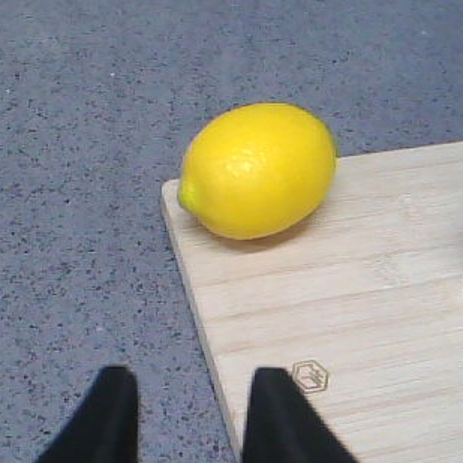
Any idea how wide the lemon is?
A: 7.6 centimetres
B: 3.5 centimetres
=> A
